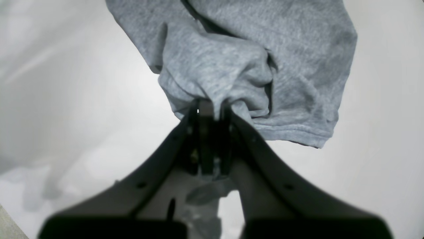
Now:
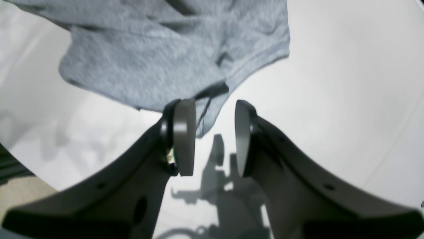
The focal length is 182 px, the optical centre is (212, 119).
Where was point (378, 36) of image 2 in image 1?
[417, 142]
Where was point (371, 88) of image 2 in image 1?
[400, 193]
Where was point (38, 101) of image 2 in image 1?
[16, 152]
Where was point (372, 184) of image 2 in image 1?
out of view
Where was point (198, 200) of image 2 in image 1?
out of view
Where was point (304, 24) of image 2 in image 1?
[357, 118]
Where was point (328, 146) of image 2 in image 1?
out of view
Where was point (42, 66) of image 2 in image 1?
[31, 105]
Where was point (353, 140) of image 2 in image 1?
out of view
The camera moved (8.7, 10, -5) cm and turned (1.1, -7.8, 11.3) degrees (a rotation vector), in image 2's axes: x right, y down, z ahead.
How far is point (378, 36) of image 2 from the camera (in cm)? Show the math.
In image 1: (417, 142)
Lens distortion: too large to triangulate
Depth ≈ 26.8 cm
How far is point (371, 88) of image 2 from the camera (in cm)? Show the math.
In image 1: (400, 193)
Lens distortion: small
With the camera's turn undone = (400, 193) rotated by (-1.1, 7.8, -11.3) degrees = (476, 163)
Disparity in x = 476 - 371 = 105 px
Pixels from centre = 476 - 212 = 264 px
Depth = (focal length · move right - pixels from centre · move ahead) / disparity = (182 · 8.7 - 264 · (-5)) / 105 = (1583.4 - (-1320)) / 105 = 2903.4 / 105 = 27.7 cm
